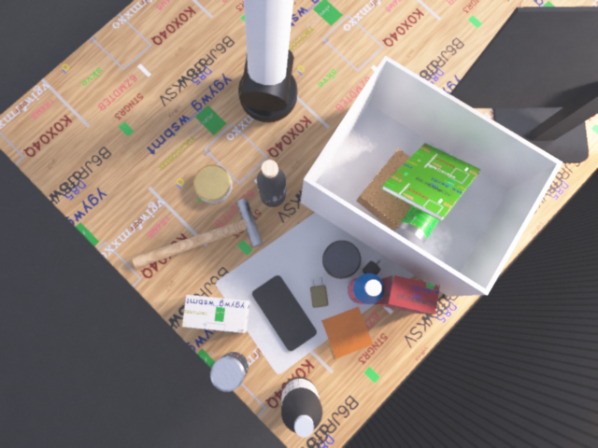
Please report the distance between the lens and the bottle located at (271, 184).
99.3 cm
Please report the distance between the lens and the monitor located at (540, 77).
91.1 cm
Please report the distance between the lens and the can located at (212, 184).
113.1 cm
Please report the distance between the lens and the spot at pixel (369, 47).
123.2 cm
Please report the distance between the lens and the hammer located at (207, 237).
112.1 cm
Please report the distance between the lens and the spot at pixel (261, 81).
104.3 cm
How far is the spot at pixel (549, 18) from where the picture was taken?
72.1 cm
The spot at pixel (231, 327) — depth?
104.2 cm
